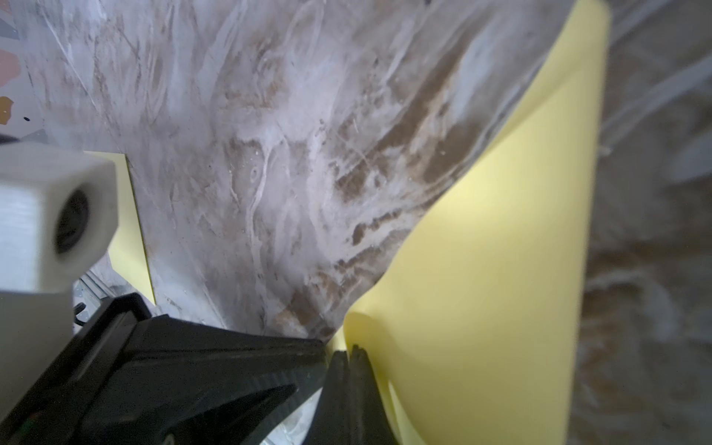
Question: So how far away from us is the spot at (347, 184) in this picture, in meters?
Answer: Approximately 0.098 m.

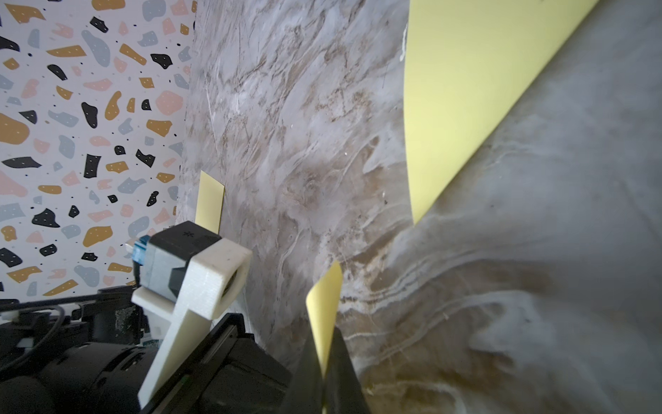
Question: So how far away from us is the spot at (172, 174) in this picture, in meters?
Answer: Approximately 0.643 m.

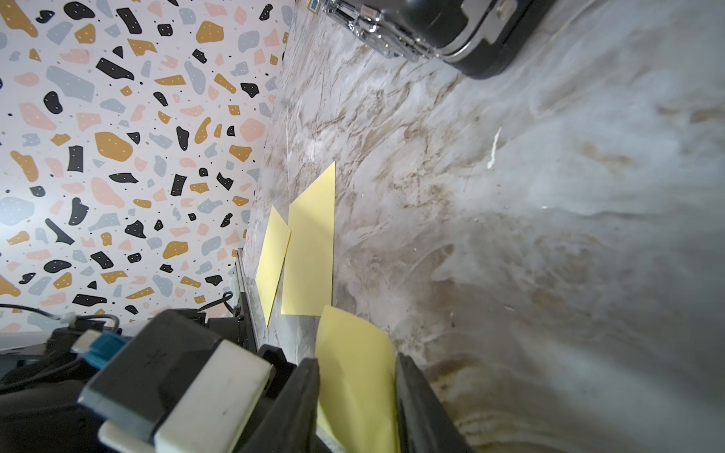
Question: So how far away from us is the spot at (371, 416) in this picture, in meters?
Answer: Approximately 0.080 m.

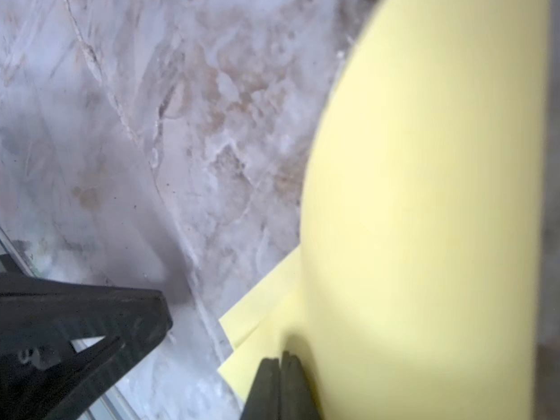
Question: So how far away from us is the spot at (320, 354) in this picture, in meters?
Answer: Approximately 0.085 m.

